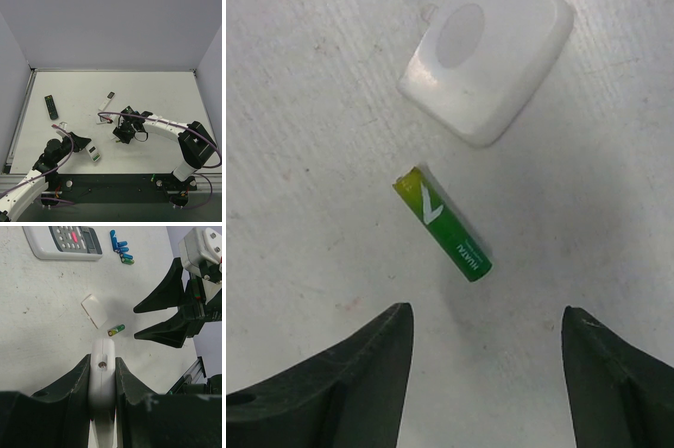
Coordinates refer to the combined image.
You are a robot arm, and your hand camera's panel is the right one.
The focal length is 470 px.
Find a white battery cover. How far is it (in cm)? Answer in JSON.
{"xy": [484, 53], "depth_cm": 13.8}
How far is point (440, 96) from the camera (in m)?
0.144
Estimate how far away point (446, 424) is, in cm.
20.1
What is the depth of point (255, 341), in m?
0.189
